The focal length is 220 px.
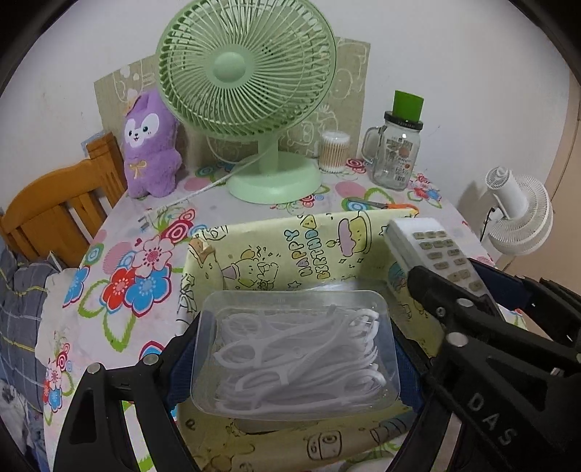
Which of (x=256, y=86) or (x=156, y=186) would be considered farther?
(x=156, y=186)

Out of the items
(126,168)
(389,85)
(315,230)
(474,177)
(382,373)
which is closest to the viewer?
(382,373)

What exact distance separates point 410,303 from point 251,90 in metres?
0.266

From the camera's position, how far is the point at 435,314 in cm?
8.3

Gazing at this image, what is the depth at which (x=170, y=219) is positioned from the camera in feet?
1.057

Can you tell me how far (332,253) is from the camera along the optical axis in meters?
0.195

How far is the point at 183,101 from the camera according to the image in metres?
0.195

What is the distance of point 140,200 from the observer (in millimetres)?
368

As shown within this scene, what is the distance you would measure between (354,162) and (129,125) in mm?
482

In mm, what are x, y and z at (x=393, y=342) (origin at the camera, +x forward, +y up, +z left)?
(89, -40, -46)

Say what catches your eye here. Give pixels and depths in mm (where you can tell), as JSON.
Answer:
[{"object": "green desk fan", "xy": [247, 94], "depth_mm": 191}, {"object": "cotton swab tub", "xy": [333, 150], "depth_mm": 385}, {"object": "purple plush", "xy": [150, 145], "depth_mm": 306}, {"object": "wooden chair", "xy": [61, 214]}, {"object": "yellow cartoon-printed box", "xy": [290, 250], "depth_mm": 185}]

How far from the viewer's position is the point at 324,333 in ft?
0.323

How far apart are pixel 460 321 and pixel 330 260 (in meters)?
0.142

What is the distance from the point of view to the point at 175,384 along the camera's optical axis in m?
0.065

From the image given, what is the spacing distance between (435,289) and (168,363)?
122 millimetres

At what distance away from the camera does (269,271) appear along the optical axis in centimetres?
19.9

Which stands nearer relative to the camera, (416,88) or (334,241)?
(334,241)

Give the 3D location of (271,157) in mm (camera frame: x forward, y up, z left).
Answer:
(351, 163, 35)
